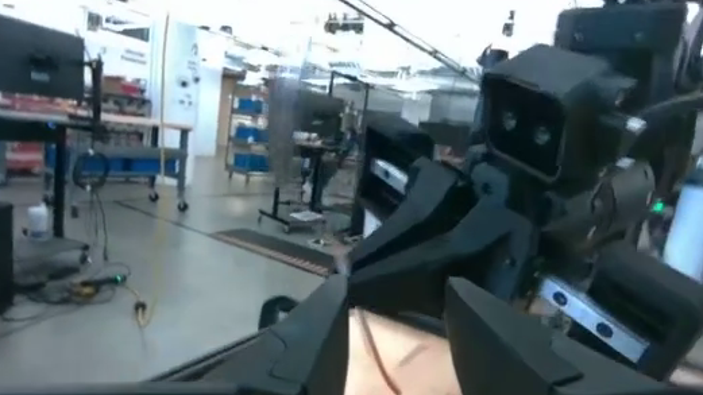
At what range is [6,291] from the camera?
87.16 inches

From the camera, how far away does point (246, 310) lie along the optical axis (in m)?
2.653

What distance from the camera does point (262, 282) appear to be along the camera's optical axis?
123.95 inches

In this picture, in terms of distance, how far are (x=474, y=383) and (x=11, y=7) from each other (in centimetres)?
631.8

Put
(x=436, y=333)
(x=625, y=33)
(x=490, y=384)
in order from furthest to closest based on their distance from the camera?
(x=436, y=333), (x=625, y=33), (x=490, y=384)

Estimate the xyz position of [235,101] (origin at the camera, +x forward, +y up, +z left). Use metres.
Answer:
(6.170, 1.326, 1.612)

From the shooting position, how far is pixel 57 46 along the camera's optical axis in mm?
2701

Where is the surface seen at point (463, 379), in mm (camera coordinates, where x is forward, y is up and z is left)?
(91, -39, -24)

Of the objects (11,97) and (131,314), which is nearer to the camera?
(131,314)

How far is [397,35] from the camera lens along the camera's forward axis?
5662mm

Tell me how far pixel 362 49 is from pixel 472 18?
146.8 cm

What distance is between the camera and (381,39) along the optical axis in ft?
19.417

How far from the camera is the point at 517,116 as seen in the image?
19.2cm

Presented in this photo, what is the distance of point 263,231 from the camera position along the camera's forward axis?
448.4 cm

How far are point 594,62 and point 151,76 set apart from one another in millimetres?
6270

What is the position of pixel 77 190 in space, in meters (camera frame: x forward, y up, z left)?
(3.529, 0.052, 2.201)

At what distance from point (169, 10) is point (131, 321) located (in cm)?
461.8

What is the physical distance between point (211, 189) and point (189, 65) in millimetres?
1651

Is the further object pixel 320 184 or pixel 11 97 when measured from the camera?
pixel 320 184

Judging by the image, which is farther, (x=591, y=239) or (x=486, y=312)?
(x=591, y=239)

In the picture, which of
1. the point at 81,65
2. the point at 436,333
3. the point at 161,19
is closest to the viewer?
the point at 436,333

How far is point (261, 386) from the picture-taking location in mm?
56

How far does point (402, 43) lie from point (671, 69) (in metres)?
6.004
